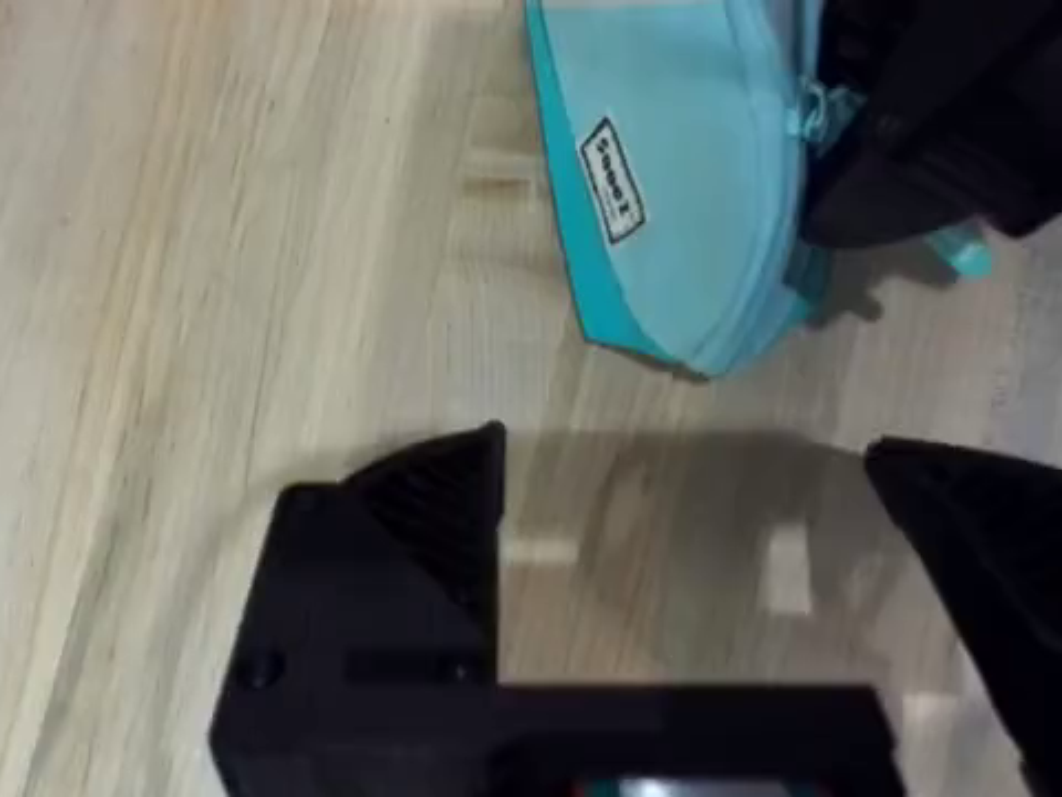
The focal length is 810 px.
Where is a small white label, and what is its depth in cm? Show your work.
Position in the image: (611, 180)
Edge pixels: (595, 130), (629, 235)
Span in pixels = sqrt((629 - 595)^2 + (235 - 130)^2) = 110 px
Physical span ≈ 3.3 cm
Depth = focal length * physical span / span in pixels = 810 * 3.3 / 110 = 24.3 cm
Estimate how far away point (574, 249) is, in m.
0.255
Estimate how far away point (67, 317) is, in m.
0.278
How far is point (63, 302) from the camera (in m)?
0.278
